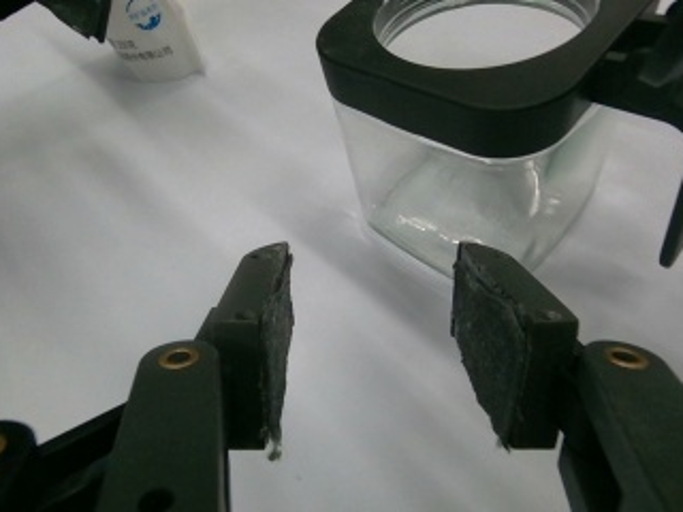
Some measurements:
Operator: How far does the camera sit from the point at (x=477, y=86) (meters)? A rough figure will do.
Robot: around 0.10 m
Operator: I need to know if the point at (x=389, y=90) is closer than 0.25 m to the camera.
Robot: yep
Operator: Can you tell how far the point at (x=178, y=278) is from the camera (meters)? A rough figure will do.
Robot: around 0.20 m
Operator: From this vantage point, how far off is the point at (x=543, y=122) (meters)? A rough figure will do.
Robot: around 0.10 m
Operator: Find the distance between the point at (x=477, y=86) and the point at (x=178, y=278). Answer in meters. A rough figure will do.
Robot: around 0.14 m
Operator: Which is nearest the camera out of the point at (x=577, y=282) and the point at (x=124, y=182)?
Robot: the point at (x=577, y=282)
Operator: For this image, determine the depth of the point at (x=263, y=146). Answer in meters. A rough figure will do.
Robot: around 0.24 m
